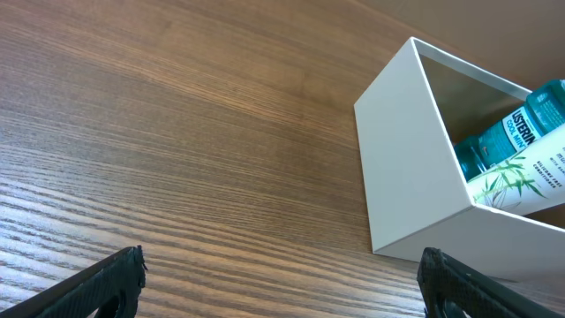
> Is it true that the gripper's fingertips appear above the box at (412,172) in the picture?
No.
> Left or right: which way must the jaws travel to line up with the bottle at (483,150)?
Right.
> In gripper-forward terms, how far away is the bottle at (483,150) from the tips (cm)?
23.1 centimeters.
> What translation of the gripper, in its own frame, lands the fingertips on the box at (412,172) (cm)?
Right: 10.1 centimeters, down: 3.5 centimeters, forward: 12.6 centimeters.
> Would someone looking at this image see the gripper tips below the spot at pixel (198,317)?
No.
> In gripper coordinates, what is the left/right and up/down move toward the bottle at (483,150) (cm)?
Right: 23.3 centimeters, down: 6.4 centimeters.
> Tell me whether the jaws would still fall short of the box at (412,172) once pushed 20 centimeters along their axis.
No.
